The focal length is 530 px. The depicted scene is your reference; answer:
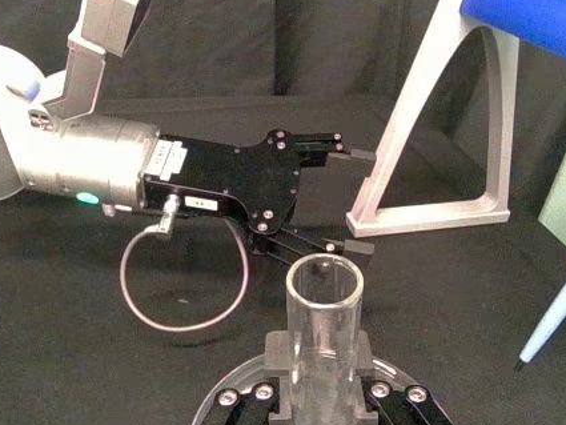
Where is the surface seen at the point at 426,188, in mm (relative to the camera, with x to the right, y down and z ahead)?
(158, -27, 576)

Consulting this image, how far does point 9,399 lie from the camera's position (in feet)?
1.071

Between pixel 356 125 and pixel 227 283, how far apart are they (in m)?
0.361

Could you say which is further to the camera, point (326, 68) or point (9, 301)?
point (326, 68)

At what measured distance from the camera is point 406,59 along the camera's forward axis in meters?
0.781

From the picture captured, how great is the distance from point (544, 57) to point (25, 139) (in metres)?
0.744

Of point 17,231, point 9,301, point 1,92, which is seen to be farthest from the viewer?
point 17,231

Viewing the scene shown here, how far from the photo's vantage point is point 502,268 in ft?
1.533

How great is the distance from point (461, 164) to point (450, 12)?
26.8 cm

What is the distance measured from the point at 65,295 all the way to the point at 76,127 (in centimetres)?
14.8

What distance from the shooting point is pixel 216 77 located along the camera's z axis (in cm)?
75.2

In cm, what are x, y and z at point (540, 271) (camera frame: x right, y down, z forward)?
(22.6, 5.1, 46.6)

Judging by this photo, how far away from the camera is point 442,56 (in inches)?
16.04

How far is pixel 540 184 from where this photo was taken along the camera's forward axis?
89.9 cm

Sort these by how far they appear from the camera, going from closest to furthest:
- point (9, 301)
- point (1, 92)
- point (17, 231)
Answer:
1. point (1, 92)
2. point (9, 301)
3. point (17, 231)

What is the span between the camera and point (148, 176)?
0.327 metres

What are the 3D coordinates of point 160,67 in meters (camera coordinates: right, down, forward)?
(-0.174, -0.207, 0.732)

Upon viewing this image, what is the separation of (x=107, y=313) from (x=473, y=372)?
264mm

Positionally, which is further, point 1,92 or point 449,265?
point 449,265

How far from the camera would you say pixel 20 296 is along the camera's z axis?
398 millimetres

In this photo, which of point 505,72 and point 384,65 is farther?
point 384,65

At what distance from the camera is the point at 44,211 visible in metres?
0.489

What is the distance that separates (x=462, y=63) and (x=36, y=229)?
0.654 m
